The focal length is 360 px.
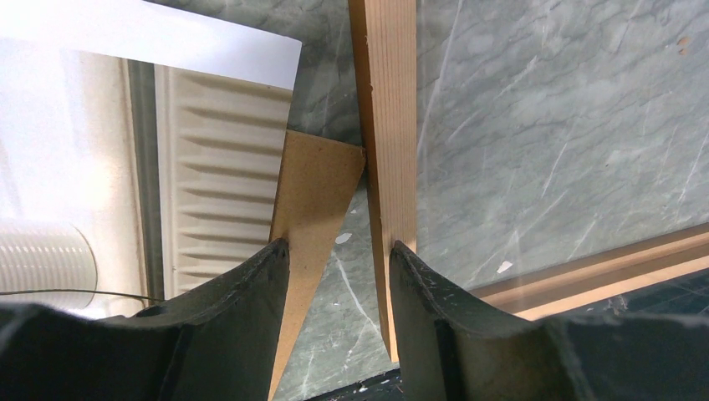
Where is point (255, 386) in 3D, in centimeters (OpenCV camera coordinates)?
(-2.7, 5.0, 9.8)

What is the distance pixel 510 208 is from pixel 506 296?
6.4 centimetres

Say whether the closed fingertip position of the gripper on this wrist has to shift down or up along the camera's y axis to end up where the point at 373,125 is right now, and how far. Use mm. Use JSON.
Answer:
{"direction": "up", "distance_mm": 44}

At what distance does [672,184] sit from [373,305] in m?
0.188

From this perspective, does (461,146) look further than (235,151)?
Yes

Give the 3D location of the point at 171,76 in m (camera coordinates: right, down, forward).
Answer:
(-0.054, -0.038, 0.107)

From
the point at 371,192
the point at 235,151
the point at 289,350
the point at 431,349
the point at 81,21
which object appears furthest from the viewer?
the point at 289,350

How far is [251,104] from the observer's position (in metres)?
0.117

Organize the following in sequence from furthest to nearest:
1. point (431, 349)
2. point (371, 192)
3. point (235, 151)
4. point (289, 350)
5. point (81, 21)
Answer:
point (289, 350) → point (371, 192) → point (235, 151) → point (81, 21) → point (431, 349)

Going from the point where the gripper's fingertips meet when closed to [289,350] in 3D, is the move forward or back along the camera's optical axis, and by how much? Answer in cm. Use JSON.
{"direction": "forward", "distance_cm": 4.4}

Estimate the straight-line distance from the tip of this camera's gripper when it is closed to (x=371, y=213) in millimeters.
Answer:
21

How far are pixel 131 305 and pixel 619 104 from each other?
23.4 centimetres

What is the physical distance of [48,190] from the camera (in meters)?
0.117

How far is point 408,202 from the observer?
148 millimetres

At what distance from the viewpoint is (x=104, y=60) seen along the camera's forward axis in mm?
102

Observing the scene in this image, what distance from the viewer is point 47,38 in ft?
0.318

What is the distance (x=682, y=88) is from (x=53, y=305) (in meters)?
0.291

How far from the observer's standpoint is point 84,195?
0.395 feet

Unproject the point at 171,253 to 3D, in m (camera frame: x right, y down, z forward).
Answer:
(-0.071, 0.020, 0.140)

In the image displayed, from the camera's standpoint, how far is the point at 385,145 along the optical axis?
0.131 m

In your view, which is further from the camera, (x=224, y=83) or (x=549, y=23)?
(x=549, y=23)

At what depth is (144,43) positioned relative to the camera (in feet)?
0.334

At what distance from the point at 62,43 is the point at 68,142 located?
0.096 ft

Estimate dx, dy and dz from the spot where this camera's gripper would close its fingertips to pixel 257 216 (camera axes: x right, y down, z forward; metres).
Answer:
(-0.031, -0.012, -0.010)

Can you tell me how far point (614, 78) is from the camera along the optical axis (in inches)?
6.08

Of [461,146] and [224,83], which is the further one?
[461,146]
